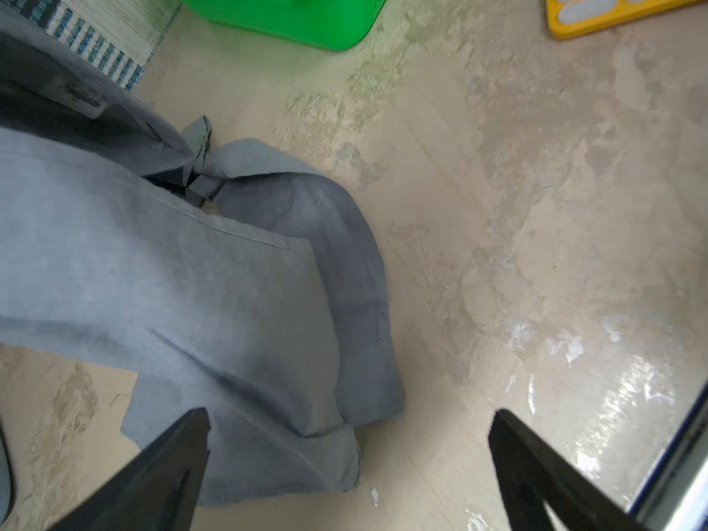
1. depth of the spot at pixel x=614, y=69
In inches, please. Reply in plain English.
I'd estimate 8.5 in.
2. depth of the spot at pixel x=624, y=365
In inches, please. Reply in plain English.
I'd estimate 7.2 in.
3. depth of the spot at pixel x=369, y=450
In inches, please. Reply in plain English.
I'd estimate 9.0 in.
